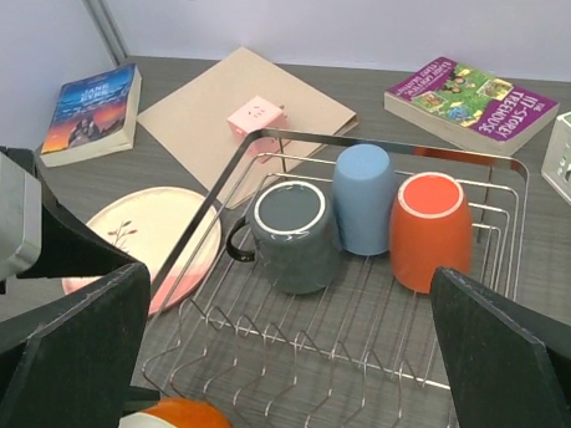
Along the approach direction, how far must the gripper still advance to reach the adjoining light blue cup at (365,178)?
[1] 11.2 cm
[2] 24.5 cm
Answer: 2
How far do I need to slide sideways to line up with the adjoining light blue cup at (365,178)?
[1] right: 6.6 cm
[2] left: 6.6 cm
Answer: 1
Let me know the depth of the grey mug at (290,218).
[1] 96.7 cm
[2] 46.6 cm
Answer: 2
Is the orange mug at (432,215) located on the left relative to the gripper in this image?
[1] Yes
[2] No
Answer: 2
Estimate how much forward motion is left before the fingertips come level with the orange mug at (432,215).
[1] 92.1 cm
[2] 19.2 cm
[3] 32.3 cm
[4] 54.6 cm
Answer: 2
